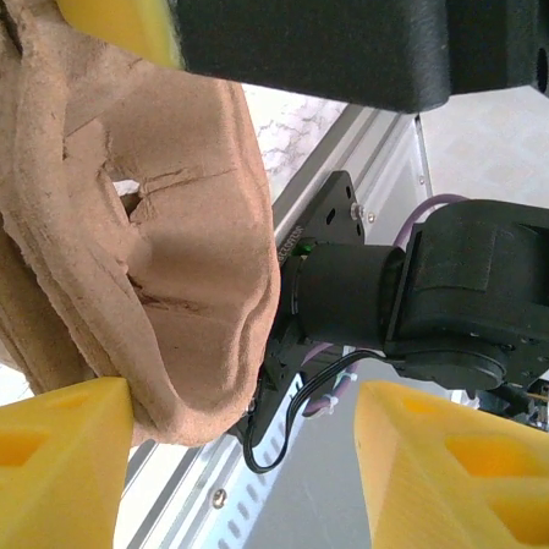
Operator: How much left-right adjustment before the fingers are lined up with the squat black cylinder (millimetres)?
Robot: Right by 54mm
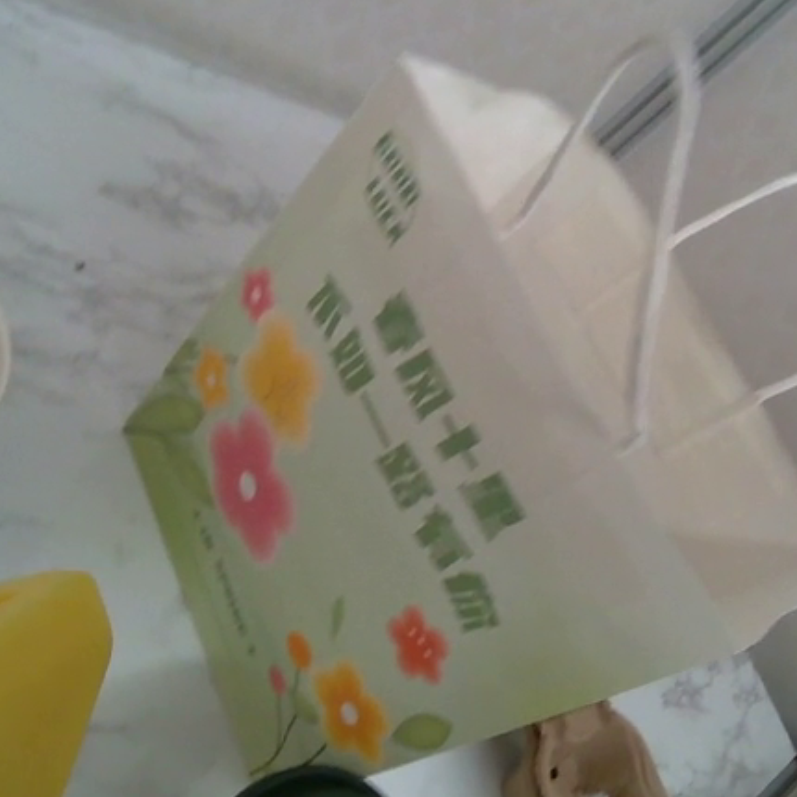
Operator: How much left-right adjustment before the fingers are lined up with the bag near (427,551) (millimetres)?
Robot: Left by 17mm
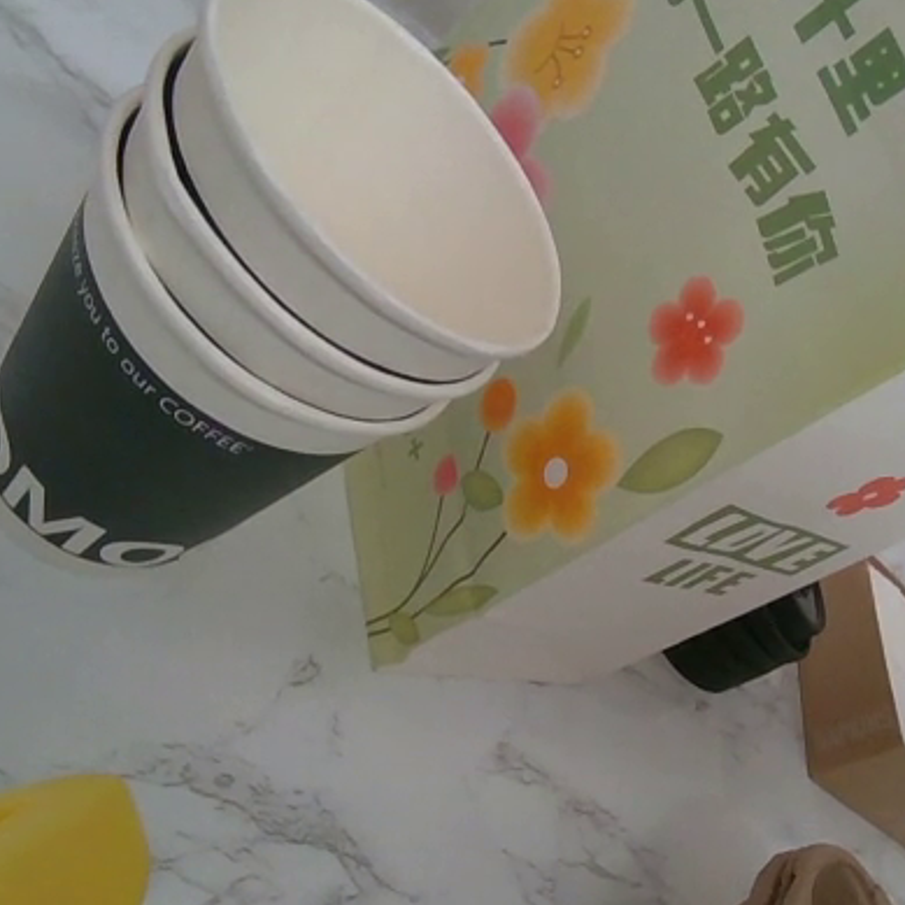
Operator: How much left-right adjustment before the fingers are lined up with the lidless banded paper cup near (126,440) (millimetres)?
Robot: Left by 102mm
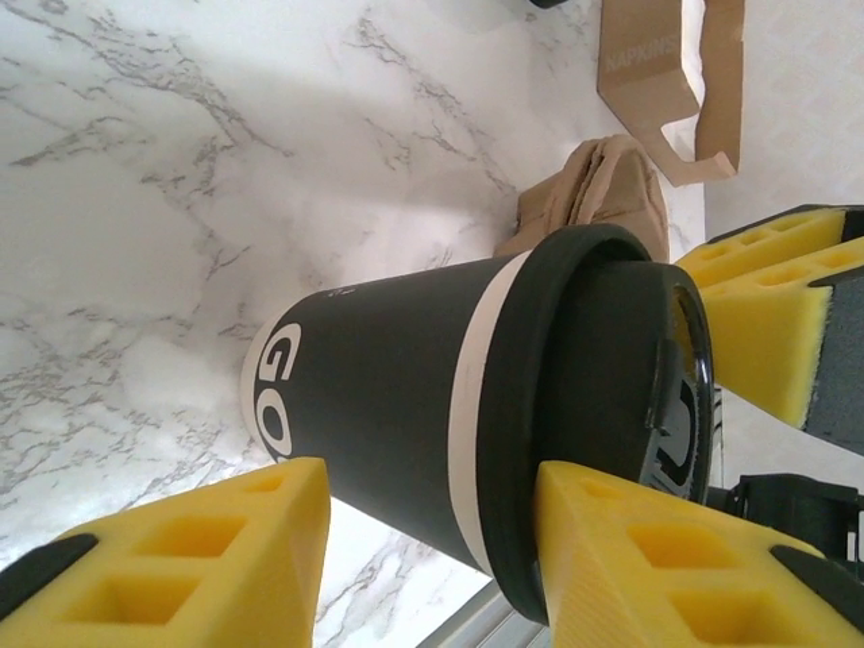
Operator: How much left-right adjustment before the fingers are lined up with the marble near (213,162) (millimetres)?
Robot: Left by 69mm
